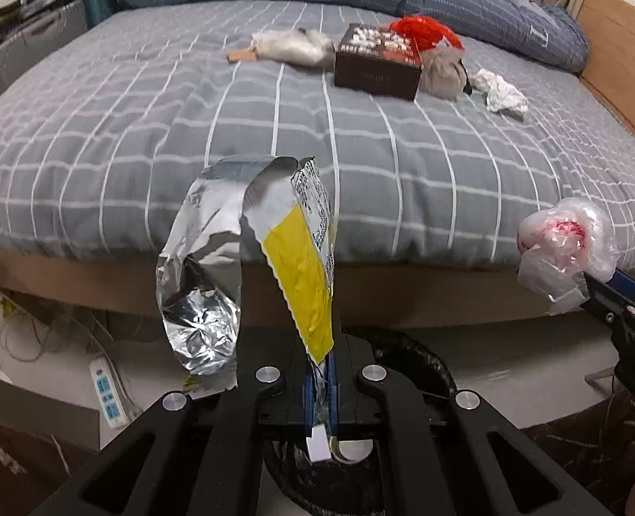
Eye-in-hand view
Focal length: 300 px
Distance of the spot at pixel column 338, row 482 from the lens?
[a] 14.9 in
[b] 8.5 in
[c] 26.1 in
[a] 14.9 in

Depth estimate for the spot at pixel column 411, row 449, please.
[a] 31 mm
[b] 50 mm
[b] 50 mm

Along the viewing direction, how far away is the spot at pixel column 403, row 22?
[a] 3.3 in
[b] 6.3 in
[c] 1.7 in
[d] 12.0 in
[d] 12.0 in

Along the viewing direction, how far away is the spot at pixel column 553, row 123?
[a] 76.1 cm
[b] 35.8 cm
[b] 35.8 cm

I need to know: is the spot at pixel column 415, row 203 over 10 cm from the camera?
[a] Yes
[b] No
[a] Yes

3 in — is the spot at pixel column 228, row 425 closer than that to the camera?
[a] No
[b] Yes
[b] Yes

